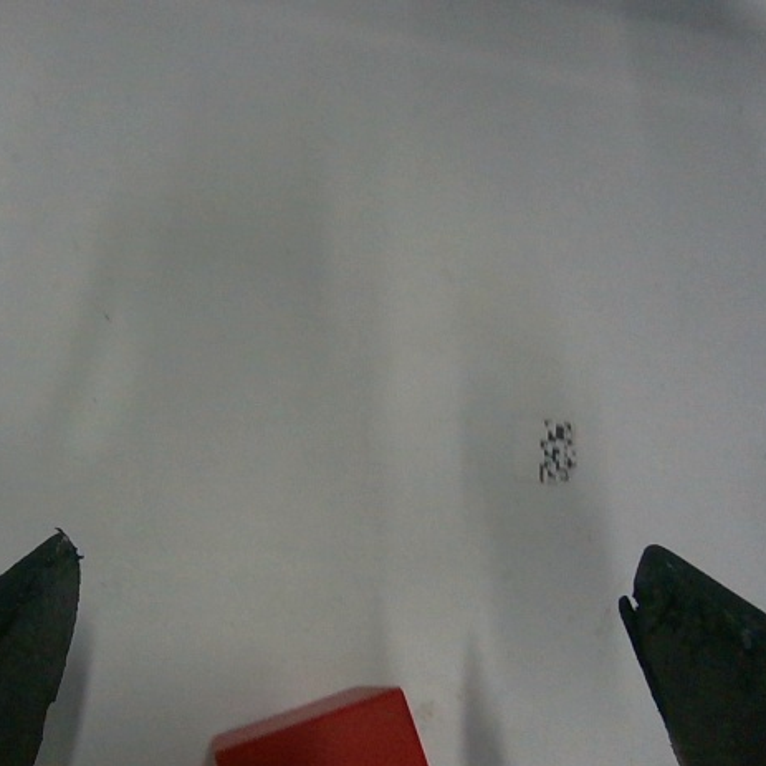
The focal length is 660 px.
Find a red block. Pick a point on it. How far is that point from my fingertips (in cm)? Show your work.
Where the fingertips would meet: pixel (353, 559), depth ~ 10.1 cm
Red block: pixel (326, 746), depth ~ 12.1 cm
Forward = object depth - fingertip depth = 12.1 - 10.1 = 2.0 cm
Right of the fingertips ~ -0.3 cm
Down from the fingertips ~ 3.9 cm
Straight-line distance = sqrt(forward**2 + right**2 + down**2) = sqrt(2.0**2 + (-0.3)**2 + 3.9**2) = 4.4 cm
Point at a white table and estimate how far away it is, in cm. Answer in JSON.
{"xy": [282, 248], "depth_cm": 19.4}
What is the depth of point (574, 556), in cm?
16.9
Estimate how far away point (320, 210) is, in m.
0.203
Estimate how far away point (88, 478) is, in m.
0.158
